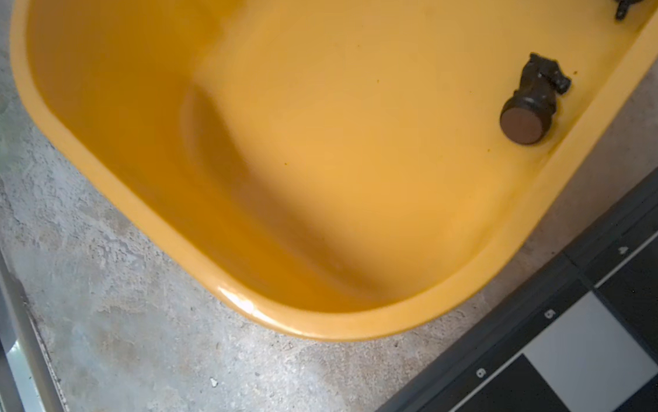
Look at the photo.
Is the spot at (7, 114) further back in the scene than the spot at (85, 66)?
yes
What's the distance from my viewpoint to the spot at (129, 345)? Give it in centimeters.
17.1 cm
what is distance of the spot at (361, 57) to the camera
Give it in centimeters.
18.0 cm
